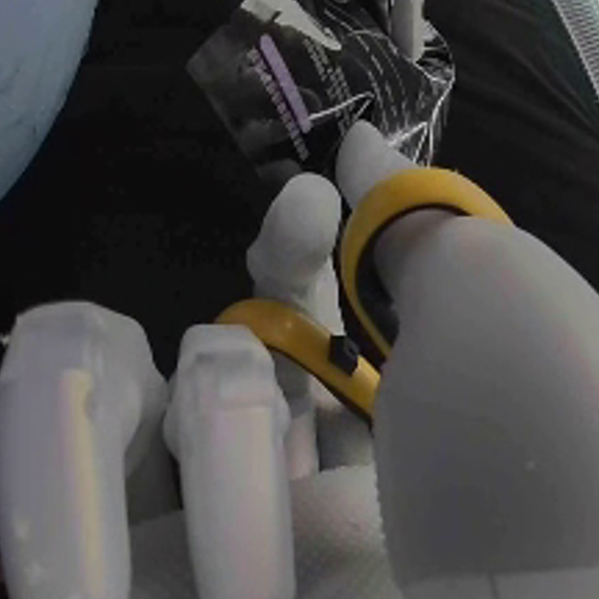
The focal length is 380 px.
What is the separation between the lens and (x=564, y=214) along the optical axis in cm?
87.8

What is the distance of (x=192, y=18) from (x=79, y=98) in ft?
0.986

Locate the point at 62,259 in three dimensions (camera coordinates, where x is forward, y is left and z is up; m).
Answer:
(0.579, 0.405, 0.051)

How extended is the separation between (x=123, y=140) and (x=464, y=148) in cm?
78.8

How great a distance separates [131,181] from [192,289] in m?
0.205

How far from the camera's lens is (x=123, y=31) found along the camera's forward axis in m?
0.735

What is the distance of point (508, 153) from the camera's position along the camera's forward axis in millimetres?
896

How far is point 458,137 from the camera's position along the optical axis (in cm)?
87.0

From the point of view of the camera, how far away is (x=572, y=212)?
2.909 ft

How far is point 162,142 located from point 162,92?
0.105 meters

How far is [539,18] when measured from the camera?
123.2 centimetres

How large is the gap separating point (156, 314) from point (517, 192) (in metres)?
0.879

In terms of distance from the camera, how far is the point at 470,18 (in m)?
1.075

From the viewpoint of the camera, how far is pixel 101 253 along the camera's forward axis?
0.596m

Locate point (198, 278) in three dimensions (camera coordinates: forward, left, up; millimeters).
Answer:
(616, 168, 27)

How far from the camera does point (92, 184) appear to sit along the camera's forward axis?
625mm

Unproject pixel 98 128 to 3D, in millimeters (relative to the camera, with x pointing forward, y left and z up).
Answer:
(656, 398, 255)
